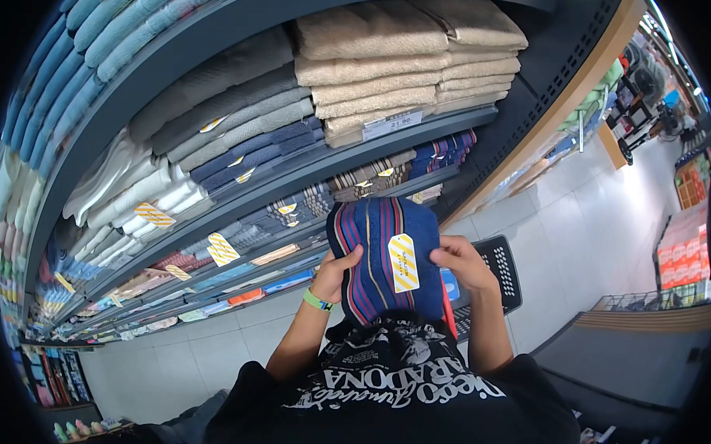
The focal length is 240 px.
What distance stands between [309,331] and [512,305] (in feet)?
3.45

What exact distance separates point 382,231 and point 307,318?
204 millimetres

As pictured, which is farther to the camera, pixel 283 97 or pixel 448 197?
pixel 448 197

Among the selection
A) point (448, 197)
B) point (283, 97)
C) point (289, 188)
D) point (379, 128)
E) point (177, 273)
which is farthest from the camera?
point (448, 197)

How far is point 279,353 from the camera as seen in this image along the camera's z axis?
1.221ft

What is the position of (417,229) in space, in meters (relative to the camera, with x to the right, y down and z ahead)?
(0.096, 0.011, 0.365)

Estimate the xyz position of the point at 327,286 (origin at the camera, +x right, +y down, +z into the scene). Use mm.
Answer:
(-48, 109, 398)

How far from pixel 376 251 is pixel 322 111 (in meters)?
0.22

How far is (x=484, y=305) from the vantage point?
1.148 ft

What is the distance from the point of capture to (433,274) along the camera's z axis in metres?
0.35

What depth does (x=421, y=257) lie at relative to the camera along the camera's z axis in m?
0.34

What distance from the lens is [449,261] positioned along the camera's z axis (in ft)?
1.11

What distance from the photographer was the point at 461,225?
4.913 ft

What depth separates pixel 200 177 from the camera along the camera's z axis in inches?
11.76

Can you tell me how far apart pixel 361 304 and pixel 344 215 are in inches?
6.27

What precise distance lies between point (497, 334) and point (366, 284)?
0.25 meters

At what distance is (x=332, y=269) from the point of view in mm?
392

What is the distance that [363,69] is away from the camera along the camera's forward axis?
23.6 cm

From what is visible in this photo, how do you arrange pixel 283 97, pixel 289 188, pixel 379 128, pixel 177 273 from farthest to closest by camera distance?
pixel 177 273 → pixel 289 188 → pixel 379 128 → pixel 283 97

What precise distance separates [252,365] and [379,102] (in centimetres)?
46.6

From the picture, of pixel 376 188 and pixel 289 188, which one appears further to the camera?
pixel 376 188

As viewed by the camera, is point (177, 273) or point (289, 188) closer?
point (289, 188)

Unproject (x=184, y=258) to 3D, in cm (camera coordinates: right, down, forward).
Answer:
(-42.6, 8.9, 48.6)
